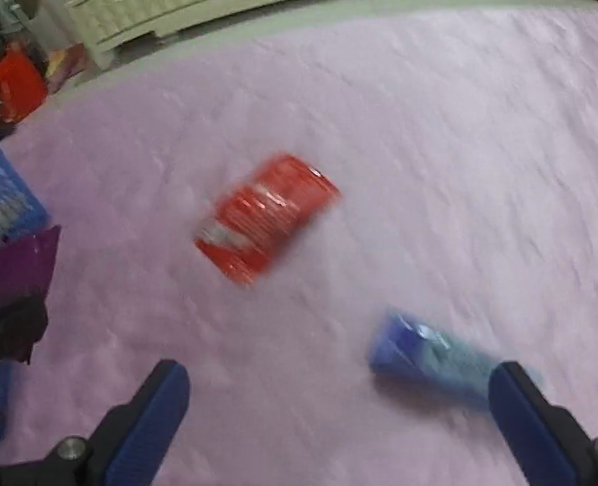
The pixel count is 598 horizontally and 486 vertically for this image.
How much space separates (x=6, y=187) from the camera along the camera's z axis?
0.266 meters

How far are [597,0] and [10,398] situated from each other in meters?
1.950

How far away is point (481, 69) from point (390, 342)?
0.815 ft

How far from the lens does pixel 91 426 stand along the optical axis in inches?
8.14

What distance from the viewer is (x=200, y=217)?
0.892ft

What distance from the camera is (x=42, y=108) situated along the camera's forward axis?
1558 mm

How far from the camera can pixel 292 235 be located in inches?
9.57

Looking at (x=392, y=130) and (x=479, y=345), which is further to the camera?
(x=392, y=130)

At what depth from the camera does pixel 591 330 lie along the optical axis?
0.535 feet

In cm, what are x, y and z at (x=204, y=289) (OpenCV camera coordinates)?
(-5.8, 2.8, 23.9)

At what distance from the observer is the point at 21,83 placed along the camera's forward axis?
1.465 m

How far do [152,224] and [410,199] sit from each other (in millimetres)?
183

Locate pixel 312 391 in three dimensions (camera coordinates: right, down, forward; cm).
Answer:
(0.6, 7.4, 19.0)

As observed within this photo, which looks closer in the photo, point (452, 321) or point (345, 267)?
point (452, 321)

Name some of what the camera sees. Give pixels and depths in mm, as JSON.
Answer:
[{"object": "crinkly red pouch", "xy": [268, 217], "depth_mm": 246}, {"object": "blue box", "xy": [431, 364], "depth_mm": 164}]

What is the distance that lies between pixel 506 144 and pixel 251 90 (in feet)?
0.724

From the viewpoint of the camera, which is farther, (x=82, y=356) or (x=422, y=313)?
(x=82, y=356)

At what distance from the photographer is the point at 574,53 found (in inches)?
10.82
